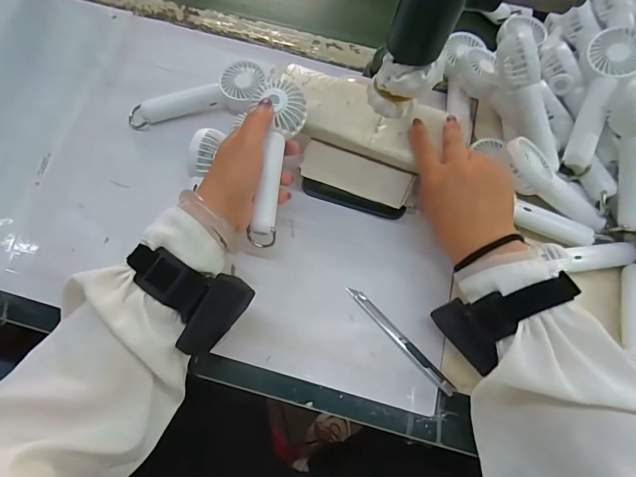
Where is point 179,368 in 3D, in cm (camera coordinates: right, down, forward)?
(-11.7, 10.8, 32.0)

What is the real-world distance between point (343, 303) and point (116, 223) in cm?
25.4

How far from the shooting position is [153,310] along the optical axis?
0.293 metres

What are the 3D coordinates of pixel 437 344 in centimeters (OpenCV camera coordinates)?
(11.7, 10.5, 40.0)

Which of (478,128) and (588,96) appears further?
(478,128)

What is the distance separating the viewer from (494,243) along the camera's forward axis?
0.341 m

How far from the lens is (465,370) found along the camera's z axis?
0.386 metres

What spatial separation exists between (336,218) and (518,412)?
0.785 feet

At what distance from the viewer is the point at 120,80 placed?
0.466 metres

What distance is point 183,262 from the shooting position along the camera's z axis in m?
0.299

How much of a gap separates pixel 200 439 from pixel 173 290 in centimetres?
25.3

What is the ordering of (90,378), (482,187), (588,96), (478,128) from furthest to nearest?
(478,128)
(588,96)
(482,187)
(90,378)

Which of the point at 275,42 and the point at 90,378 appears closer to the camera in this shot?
the point at 90,378

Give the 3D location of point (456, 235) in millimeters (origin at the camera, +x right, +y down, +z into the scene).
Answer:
(120, -2, 353)

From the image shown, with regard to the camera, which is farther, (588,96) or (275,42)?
(275,42)

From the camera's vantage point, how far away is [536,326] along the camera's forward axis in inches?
11.95

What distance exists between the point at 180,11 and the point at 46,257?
36.3cm

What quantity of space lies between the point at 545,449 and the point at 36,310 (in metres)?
0.458

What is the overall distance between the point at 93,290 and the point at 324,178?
0.800ft

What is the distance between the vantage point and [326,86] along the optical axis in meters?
0.433

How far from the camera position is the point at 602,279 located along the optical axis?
44.7cm

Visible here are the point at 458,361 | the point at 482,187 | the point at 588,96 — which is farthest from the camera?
the point at 588,96

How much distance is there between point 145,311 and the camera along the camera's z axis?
0.943ft
